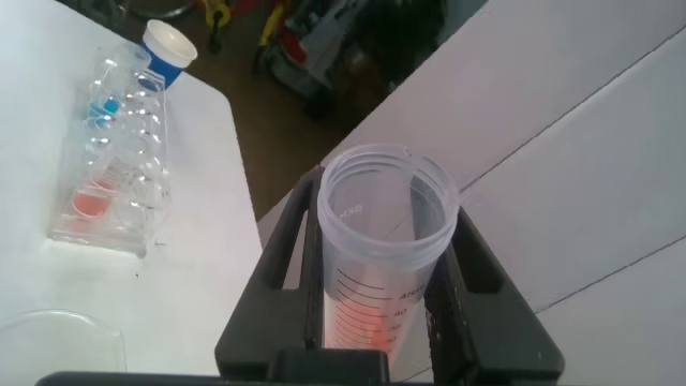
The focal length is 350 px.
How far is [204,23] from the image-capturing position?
298.7cm

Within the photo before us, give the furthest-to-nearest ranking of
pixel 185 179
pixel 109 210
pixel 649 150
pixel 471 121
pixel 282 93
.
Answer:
pixel 282 93
pixel 471 121
pixel 649 150
pixel 185 179
pixel 109 210

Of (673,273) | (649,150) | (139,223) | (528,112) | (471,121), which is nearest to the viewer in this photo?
(139,223)

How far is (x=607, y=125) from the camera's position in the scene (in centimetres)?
89.0

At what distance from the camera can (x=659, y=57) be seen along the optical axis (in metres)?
0.86

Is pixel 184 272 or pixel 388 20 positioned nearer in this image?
pixel 184 272

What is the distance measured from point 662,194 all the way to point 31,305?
3.715ft

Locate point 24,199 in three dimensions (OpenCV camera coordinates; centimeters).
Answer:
(-29.2, 0.3, 31.7)

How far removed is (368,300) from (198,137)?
0.55 meters

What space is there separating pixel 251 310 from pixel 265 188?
2.05 metres

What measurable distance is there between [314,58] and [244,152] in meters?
1.87

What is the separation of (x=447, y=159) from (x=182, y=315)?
0.94 meters

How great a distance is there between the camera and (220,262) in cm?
43.5

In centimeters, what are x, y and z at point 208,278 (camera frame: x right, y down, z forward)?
(-15.5, 9.6, 40.6)

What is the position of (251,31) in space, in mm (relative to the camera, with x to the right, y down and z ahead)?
(-988, -1827, 3839)

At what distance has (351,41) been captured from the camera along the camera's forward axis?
12.161 feet

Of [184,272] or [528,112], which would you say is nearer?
[184,272]

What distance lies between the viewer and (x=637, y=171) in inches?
32.89

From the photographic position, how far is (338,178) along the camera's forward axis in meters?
0.10

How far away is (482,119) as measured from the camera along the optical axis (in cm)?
106.5

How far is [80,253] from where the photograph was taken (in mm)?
323

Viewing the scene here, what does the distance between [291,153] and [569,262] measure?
2047mm

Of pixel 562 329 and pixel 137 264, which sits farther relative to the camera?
pixel 562 329
